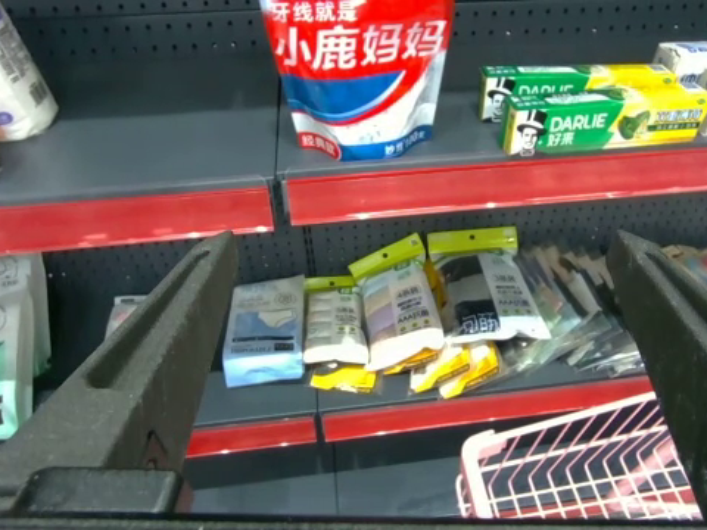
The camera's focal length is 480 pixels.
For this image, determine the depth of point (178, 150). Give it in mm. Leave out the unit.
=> 460
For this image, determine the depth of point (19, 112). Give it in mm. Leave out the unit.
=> 475
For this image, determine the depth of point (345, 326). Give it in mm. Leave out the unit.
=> 778
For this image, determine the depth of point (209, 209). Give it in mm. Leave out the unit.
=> 416
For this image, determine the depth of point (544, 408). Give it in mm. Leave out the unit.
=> 756
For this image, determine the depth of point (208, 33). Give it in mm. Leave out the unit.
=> 610
